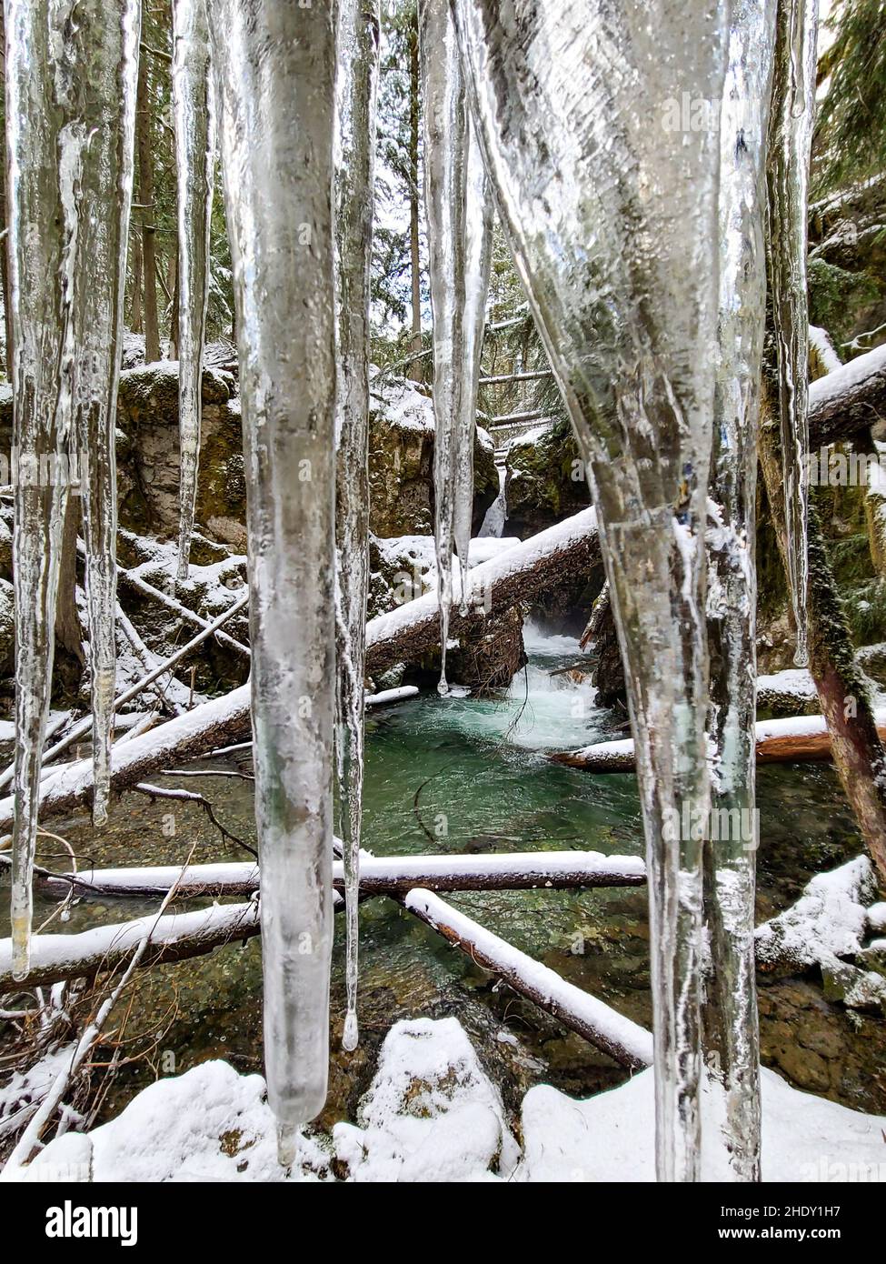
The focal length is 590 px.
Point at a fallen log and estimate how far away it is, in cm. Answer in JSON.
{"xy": [369, 877], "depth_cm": 300.8}
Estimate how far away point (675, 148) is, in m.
0.940
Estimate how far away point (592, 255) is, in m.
0.966
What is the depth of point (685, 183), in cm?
94.4
